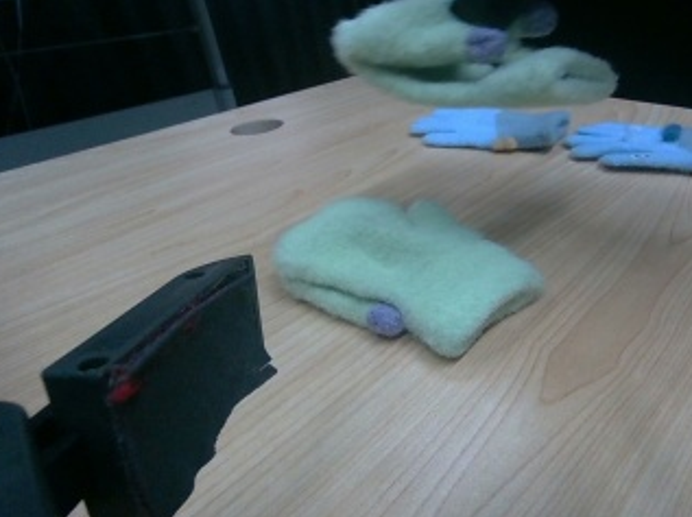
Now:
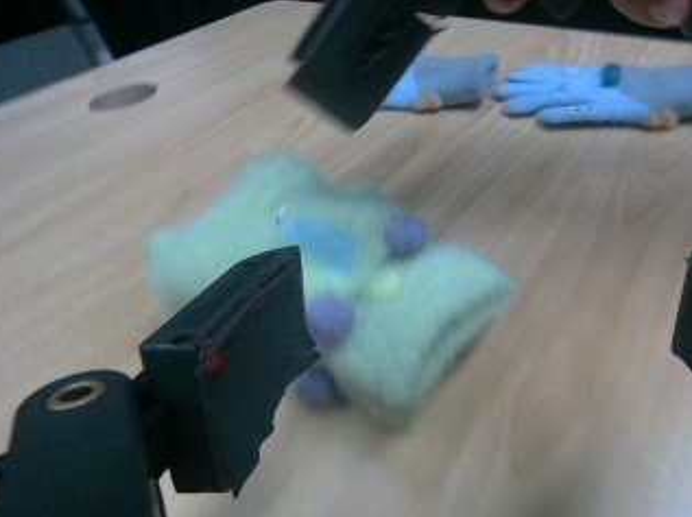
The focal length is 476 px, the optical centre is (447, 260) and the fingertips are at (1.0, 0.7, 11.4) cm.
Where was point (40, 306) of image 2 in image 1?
[179, 254]
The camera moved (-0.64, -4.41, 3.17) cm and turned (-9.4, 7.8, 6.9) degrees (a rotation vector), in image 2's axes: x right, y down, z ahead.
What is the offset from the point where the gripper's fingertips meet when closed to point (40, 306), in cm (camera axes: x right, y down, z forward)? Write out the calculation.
In image 1: (179, 254)
Lens distortion: small
With the camera's turn undone = (179, 254) rotated by (9.4, -7.8, -6.9) degrees = (79, 211)
Disparity in y = 211 - 306 = -95 px
Pixels from centre = 211 - 260 = -49 px
Depth = (focal length * move down - pixels from centre * move ahead) / disparity = (476 * (-4.41) - (-49) * 3.17) / (-95) = (-2099.16 - (-155.33)) / (-95) = -1943.83 / (-95) = 20.5 cm
Right of the camera ≈ -17.8 cm
Down from the camera ≈ 2.0 cm
From the fingertips = (right, down, depth) - fingertips = (-17.8, 2.0, 20.5) - (1.0, 0.7, 11.4) = (-18.8, 1.3, 9.1) cm
Between the fingers? no
